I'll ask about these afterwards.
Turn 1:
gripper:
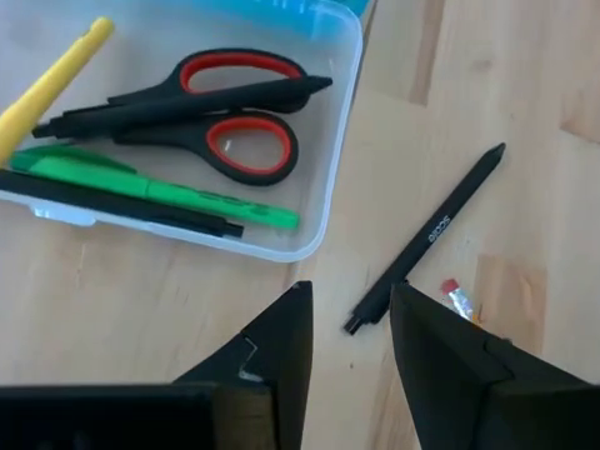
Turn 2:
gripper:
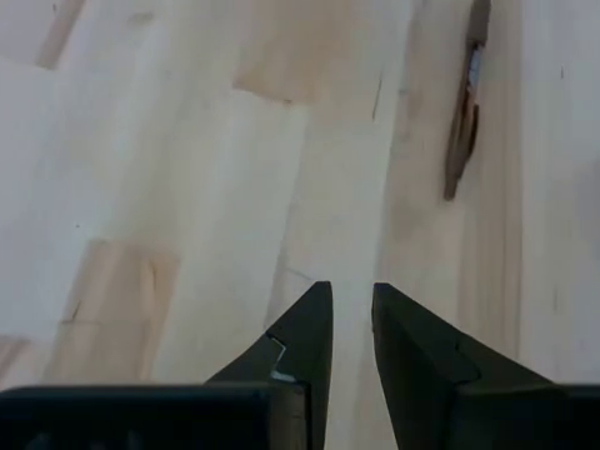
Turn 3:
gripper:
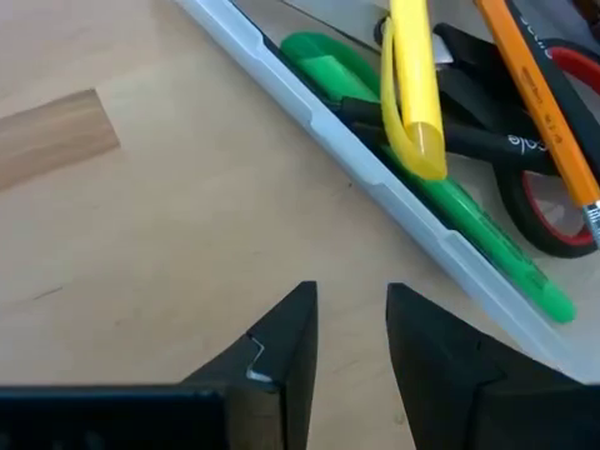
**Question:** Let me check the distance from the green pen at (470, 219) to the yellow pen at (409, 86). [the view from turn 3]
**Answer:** approx. 50 mm

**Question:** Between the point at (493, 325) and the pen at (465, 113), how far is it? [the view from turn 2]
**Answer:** approx. 121 mm

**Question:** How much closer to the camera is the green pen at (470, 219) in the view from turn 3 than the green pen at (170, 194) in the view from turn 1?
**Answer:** 76 mm

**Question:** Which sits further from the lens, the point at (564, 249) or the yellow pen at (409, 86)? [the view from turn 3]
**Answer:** the point at (564, 249)

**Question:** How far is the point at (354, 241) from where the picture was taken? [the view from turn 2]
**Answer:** approx. 209 mm

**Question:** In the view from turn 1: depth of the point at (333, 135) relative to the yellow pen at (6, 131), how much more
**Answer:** approx. 56 mm

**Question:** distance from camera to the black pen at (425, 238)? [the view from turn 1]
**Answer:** approx. 227 mm

